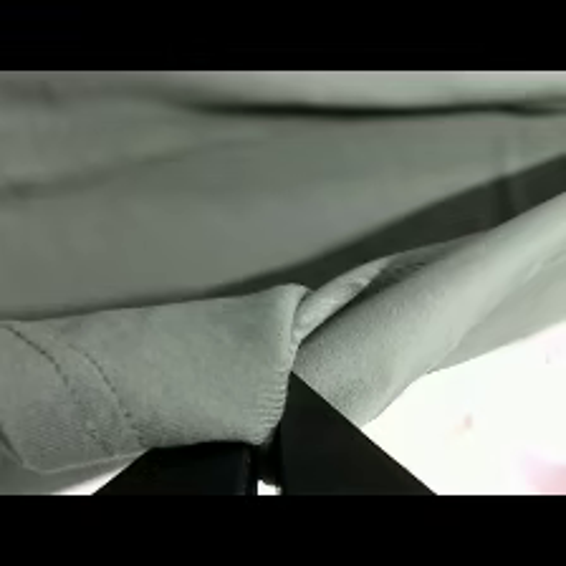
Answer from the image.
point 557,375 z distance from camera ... 16.7 inches
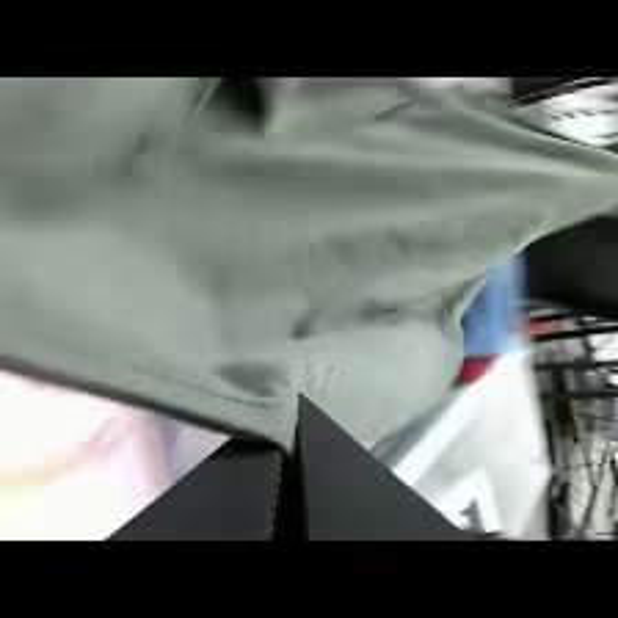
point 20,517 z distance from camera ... 15.1 inches
